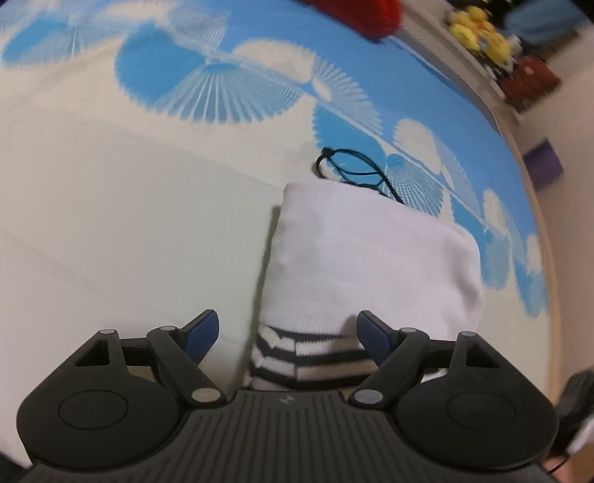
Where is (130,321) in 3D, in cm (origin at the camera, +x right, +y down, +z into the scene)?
(-12.0, 5.5, 17.4)

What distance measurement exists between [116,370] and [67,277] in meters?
0.17

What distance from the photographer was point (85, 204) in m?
0.19

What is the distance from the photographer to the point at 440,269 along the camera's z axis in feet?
0.69

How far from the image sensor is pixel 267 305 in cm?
17.9

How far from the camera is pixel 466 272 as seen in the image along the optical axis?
8.32 inches

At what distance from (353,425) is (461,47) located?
4.739 feet

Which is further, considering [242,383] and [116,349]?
[242,383]

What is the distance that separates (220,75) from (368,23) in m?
0.54

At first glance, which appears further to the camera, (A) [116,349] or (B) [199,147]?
(B) [199,147]

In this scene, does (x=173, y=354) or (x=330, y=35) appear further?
(x=330, y=35)

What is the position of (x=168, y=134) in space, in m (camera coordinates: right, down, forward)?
(-0.126, -0.115, 0.244)

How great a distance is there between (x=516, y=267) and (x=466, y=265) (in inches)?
20.72

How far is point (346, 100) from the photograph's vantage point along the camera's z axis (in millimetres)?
404

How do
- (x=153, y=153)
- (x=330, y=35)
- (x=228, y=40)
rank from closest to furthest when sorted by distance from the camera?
(x=153, y=153) < (x=228, y=40) < (x=330, y=35)

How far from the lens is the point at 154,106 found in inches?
9.72

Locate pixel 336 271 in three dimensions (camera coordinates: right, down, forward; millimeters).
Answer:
(30, 15, 183)

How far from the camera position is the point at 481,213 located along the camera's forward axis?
19.90 inches

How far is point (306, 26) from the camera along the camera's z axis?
45.9 cm

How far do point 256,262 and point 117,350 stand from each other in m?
0.17

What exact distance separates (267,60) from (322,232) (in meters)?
0.33

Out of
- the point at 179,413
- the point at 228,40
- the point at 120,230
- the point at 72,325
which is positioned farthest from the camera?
the point at 228,40

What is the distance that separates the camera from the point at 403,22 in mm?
823
